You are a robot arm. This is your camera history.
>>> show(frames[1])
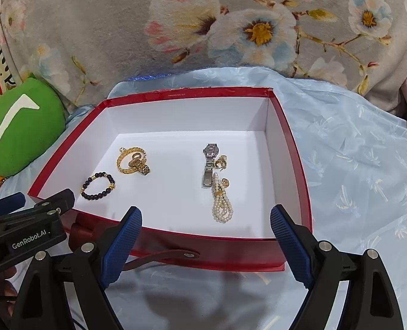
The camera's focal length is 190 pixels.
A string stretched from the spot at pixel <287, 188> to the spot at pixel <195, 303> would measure 15.9 centimetres.
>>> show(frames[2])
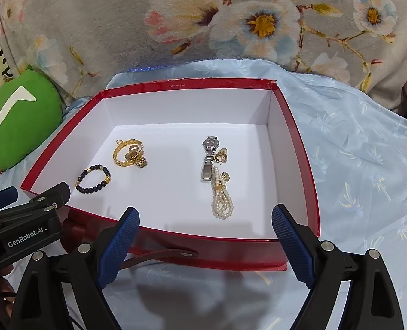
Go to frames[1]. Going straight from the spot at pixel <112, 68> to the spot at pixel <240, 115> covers 36.6 centimetres.
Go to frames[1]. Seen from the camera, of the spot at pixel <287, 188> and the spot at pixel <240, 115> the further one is the spot at pixel <240, 115>.
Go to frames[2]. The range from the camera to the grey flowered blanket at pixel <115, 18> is 29.1 centimetres.
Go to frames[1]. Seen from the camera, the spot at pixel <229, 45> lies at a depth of 36.7 centimetres.
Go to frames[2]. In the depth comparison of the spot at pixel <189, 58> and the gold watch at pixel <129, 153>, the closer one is the gold watch at pixel <129, 153>.
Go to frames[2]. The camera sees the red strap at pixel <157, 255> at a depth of 15.3 centimetres.
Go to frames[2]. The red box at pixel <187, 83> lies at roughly 28.2 centimetres from the camera.
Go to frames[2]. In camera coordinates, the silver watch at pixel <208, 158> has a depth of 26.6 centimetres.
